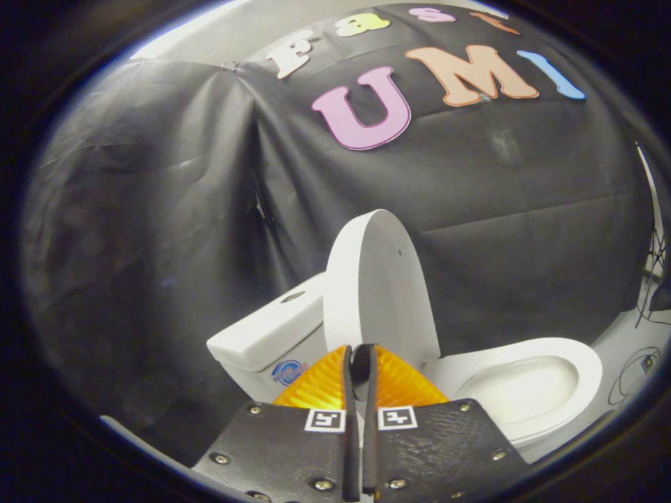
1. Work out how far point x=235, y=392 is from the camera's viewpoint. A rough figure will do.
51 cm
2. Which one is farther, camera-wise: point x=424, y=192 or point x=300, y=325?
point x=424, y=192
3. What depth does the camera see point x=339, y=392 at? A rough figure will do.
8 cm
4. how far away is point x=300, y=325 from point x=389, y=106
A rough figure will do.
73 cm
